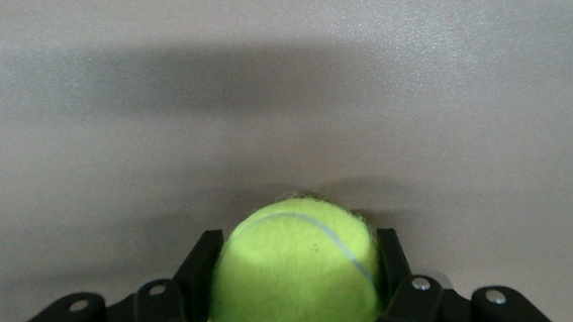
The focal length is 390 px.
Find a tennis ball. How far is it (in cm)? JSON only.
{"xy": [297, 271], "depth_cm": 12.5}
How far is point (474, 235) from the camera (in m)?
0.173
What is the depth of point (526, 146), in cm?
16.9
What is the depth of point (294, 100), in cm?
16.6
